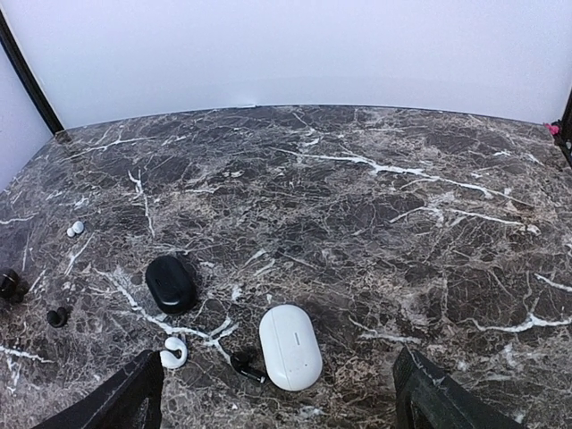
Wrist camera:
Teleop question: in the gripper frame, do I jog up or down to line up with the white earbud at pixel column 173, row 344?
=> down
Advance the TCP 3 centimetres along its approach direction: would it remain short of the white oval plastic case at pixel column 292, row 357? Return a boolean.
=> true
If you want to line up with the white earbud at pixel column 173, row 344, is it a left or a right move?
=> left
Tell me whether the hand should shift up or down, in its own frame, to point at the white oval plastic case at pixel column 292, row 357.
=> down
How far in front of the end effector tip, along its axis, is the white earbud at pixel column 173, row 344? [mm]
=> 99 millimetres
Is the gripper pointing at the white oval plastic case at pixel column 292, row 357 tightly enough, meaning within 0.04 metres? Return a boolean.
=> false
